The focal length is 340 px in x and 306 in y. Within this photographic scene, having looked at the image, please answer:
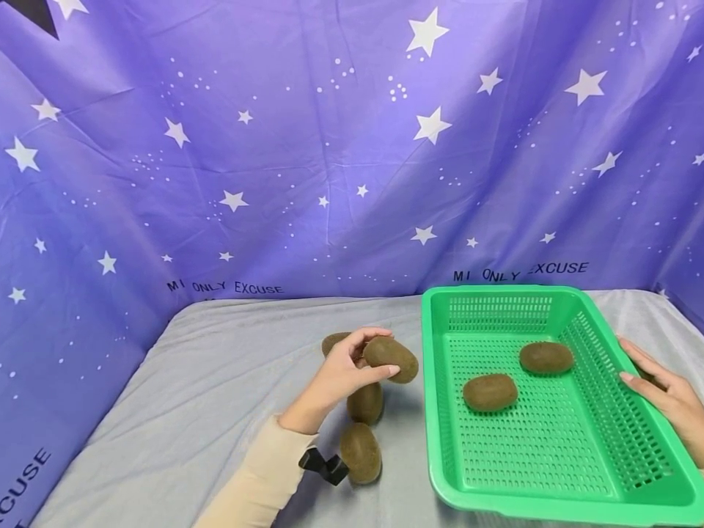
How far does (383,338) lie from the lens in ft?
1.45

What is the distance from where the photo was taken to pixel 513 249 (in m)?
0.61

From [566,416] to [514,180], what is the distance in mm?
406

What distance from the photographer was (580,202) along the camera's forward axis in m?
0.53

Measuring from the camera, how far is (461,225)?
608mm

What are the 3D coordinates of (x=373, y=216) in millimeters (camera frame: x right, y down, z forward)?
(36, -85, 553)

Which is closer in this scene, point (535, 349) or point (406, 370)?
point (406, 370)

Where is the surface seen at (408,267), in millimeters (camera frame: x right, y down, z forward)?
(109, 8, 657)

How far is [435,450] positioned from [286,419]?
0.569 feet

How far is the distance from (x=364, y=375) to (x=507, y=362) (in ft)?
0.95

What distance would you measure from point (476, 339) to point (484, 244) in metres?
0.20

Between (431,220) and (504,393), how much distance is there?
1.039 ft

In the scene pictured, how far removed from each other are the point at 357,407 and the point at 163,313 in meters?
0.52

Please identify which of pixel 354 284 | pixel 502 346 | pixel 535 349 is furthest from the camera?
pixel 354 284

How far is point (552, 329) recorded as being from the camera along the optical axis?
57.4 centimetres

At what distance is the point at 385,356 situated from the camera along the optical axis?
1.409 ft

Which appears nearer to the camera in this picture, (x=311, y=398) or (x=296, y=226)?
(x=311, y=398)

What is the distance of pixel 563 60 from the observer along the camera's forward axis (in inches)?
17.34

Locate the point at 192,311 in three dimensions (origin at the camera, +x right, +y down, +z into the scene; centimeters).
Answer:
(-34.8, 11.7, 77.0)

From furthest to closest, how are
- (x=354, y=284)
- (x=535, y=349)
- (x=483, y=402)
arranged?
1. (x=354, y=284)
2. (x=535, y=349)
3. (x=483, y=402)

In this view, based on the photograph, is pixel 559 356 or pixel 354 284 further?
pixel 354 284

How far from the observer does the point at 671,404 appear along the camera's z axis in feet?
1.19

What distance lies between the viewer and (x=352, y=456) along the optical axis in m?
0.44
